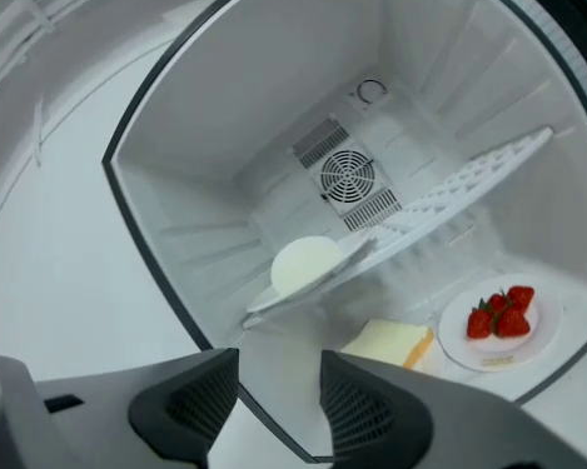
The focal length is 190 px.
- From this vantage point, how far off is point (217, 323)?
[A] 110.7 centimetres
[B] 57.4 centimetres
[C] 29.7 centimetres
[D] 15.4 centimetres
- [D] 15.4 centimetres
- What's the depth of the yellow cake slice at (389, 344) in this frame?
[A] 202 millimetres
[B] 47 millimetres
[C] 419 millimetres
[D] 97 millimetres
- [A] 202 millimetres
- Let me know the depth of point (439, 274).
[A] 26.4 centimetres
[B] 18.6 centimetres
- [A] 26.4 centimetres
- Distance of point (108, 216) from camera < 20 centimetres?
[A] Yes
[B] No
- [B] No
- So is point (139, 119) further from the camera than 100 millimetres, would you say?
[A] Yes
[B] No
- [A] Yes
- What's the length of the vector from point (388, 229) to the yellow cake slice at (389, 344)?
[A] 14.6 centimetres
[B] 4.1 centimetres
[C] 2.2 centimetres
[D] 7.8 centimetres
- [A] 14.6 centimetres
